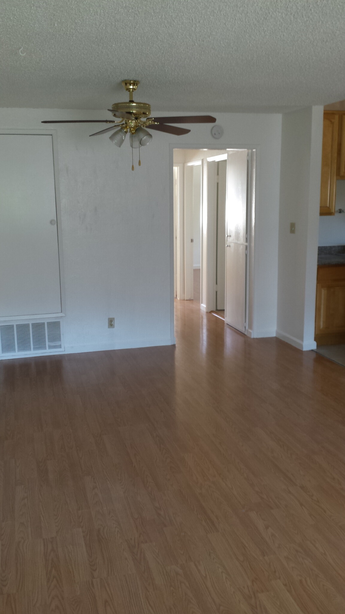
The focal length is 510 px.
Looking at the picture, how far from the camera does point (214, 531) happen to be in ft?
8.04

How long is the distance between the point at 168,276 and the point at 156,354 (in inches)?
34.2

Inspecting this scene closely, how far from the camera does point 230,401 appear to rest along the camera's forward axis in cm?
407

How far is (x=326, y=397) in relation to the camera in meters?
4.13

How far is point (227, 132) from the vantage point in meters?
5.40

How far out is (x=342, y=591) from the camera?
2059 millimetres

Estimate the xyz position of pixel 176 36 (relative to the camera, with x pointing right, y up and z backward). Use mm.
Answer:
(23, 1505, -2820)

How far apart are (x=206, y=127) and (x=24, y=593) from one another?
4.56m

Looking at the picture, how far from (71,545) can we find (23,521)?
13.2 inches

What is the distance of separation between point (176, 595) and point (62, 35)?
2833mm

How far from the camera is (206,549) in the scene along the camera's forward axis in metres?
2.32

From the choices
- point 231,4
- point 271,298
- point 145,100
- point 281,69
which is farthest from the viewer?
point 271,298

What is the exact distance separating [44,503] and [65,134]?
11.8 feet

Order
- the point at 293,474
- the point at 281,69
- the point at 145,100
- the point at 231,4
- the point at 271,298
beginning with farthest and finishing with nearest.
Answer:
1. the point at 271,298
2. the point at 145,100
3. the point at 281,69
4. the point at 293,474
5. the point at 231,4

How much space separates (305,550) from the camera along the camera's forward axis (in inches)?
90.6

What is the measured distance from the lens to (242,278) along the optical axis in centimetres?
597

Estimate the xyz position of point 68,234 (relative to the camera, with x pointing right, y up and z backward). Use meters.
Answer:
(-1.06, 0.73, -5.16)

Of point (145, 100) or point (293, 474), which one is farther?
point (145, 100)

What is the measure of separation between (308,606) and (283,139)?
4.68 metres

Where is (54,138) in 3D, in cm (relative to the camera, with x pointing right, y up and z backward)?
(-115, 164, -496)

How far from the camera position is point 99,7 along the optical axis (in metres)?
2.40

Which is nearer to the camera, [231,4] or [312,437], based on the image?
[231,4]

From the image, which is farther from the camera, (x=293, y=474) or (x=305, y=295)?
(x=305, y=295)
